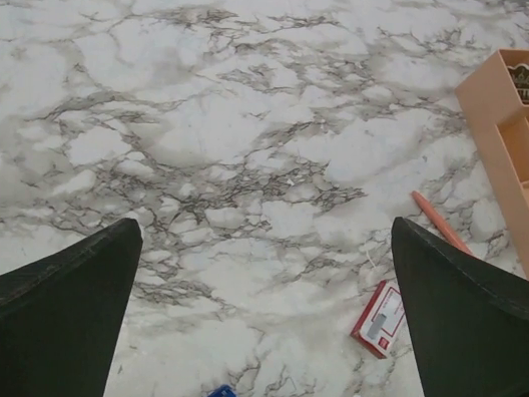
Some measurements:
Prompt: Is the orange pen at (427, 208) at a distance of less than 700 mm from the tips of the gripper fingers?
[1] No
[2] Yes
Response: 2

